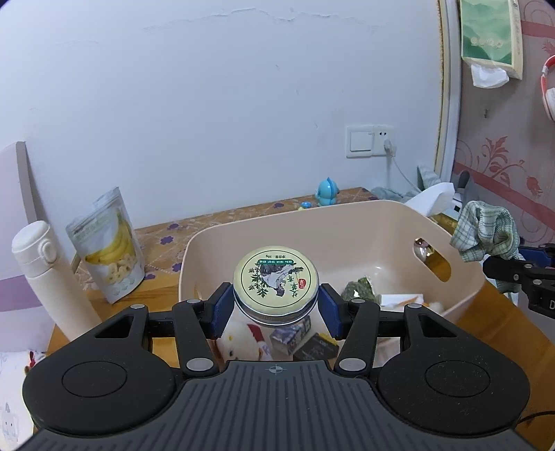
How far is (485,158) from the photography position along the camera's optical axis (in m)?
0.587

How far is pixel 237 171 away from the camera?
1.894 ft

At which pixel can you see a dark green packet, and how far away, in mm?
(357, 288), 314 mm

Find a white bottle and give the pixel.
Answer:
(45, 274)

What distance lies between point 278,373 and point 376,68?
2.363 ft

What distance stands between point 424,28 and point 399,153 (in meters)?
0.436

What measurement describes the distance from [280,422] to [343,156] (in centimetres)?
67.1

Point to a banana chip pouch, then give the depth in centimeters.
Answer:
(108, 246), 33.5 centimeters

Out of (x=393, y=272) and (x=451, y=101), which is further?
(x=451, y=101)

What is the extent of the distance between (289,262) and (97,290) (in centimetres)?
40.3

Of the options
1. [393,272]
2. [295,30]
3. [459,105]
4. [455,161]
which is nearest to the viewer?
[393,272]

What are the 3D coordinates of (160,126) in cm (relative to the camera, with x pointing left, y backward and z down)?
(24.0, -47.2, -20.9)

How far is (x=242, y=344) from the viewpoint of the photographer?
9.51 inches

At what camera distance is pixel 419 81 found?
603mm

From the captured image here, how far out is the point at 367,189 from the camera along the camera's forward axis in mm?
724

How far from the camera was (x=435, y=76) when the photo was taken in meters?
0.611

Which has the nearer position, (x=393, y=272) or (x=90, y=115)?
(x=393, y=272)

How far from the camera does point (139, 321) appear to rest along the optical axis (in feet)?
0.264

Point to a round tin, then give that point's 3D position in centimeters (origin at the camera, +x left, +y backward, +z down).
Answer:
[276,283], at (0.0, -14.4, 3.1)

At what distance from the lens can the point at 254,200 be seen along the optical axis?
0.627m

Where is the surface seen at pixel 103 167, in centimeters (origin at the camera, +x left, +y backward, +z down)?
(37.6, -46.4, -13.0)

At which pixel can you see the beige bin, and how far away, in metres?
(465, 288), 0.226 metres

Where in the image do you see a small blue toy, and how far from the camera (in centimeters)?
(326,191), 56.2 centimeters
